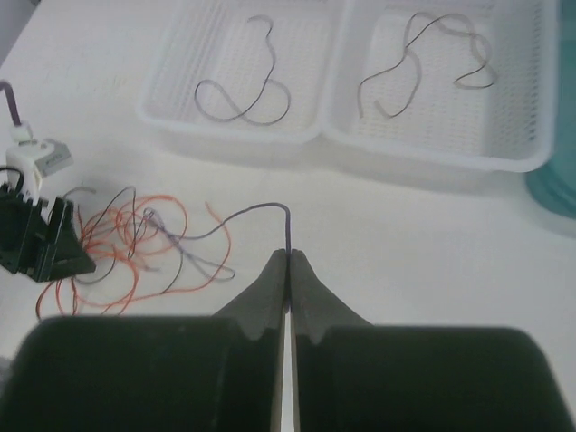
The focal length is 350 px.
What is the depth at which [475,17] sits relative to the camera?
1.862 ft

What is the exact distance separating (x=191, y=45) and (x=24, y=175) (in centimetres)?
32.4

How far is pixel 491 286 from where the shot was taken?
0.438m

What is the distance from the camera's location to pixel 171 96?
536mm

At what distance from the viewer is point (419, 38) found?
0.578 meters

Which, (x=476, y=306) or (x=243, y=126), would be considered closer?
(x=476, y=306)

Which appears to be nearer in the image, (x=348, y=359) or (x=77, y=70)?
(x=348, y=359)

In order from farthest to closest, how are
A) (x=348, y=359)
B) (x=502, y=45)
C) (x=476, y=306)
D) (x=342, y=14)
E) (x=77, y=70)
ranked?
(x=77, y=70), (x=502, y=45), (x=342, y=14), (x=476, y=306), (x=348, y=359)

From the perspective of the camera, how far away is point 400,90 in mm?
550

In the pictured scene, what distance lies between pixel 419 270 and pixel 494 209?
135 millimetres

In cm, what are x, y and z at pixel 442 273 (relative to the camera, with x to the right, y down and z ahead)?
(19.9, 7.3, 45.1)

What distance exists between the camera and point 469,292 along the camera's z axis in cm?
43.8

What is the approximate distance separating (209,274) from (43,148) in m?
0.248

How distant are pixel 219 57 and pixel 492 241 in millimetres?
524

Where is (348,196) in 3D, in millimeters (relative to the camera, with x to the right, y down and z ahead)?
(86, -27, 506)

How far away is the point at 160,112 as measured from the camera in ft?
1.687

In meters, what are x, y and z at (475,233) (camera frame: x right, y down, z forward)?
(0.249, 0.023, 0.464)

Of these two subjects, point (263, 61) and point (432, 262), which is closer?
point (432, 262)

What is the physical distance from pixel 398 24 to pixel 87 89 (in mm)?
565

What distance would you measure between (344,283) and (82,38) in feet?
2.276

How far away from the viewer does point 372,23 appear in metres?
0.584

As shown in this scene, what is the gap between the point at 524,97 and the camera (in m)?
0.448

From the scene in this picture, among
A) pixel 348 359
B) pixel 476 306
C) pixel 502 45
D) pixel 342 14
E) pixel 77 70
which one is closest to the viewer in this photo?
pixel 348 359
